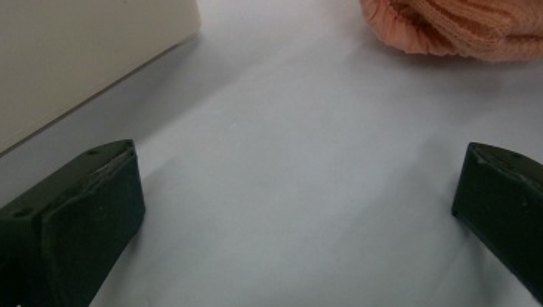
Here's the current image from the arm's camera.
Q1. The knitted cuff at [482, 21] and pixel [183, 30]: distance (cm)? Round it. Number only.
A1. 9

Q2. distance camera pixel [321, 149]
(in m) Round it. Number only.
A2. 0.10

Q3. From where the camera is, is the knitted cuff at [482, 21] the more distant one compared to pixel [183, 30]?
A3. No.

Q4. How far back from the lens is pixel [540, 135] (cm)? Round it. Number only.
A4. 11

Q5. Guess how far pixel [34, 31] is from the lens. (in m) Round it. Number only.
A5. 0.08

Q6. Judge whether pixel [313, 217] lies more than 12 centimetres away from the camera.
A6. No.

